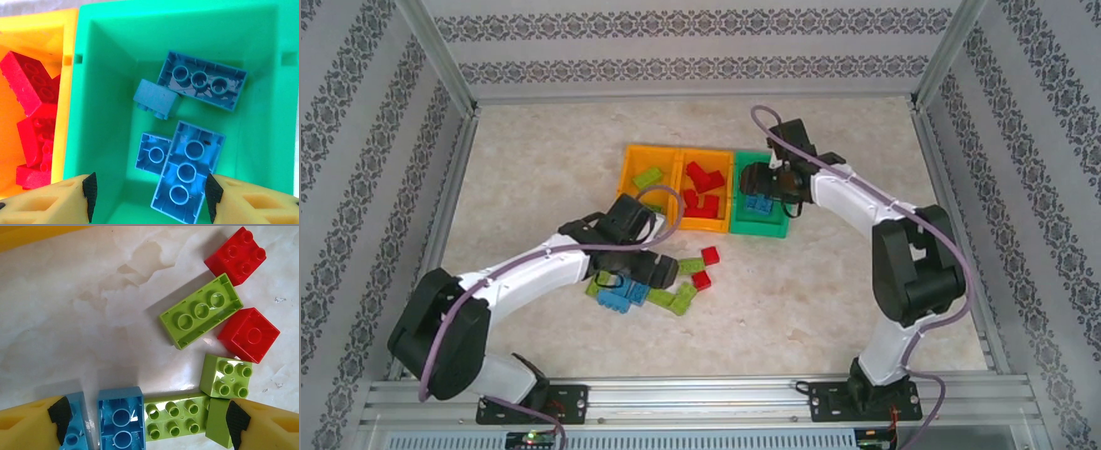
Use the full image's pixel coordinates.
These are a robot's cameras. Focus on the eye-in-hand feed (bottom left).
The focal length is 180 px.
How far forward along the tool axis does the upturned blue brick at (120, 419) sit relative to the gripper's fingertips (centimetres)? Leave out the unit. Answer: 2.4
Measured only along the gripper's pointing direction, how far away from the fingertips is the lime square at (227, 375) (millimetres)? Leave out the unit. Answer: 47
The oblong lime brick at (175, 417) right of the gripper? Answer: yes
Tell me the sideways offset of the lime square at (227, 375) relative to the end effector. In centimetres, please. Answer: right by 6.2
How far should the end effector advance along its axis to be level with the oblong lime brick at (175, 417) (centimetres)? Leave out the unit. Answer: 3.2
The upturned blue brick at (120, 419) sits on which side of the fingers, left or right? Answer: left
